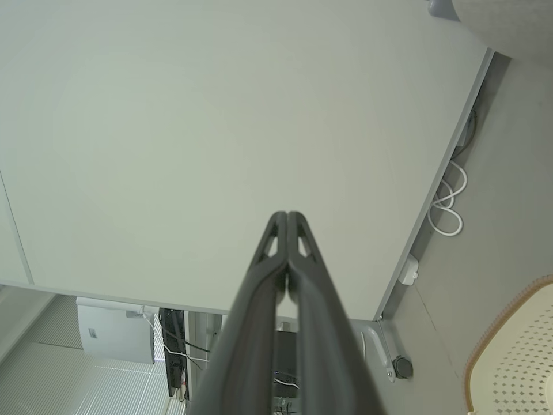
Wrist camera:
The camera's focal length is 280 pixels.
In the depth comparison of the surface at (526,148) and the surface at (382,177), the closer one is the surface at (526,148).
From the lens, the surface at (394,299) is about 1032 mm away.
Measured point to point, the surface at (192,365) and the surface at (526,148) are 1449 mm apart.
